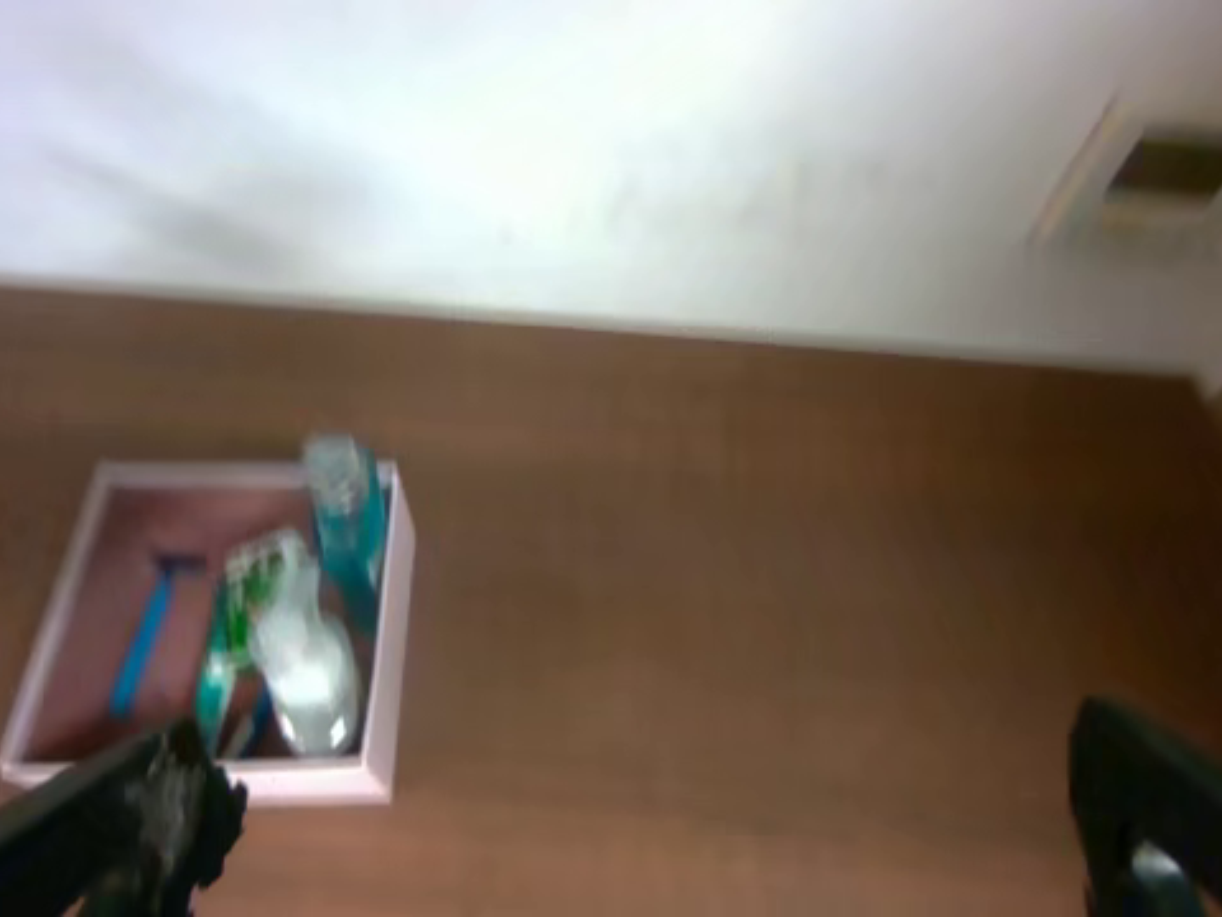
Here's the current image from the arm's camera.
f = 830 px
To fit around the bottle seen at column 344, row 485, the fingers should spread 4 centimeters.
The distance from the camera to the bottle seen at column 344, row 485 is 45 centimeters.
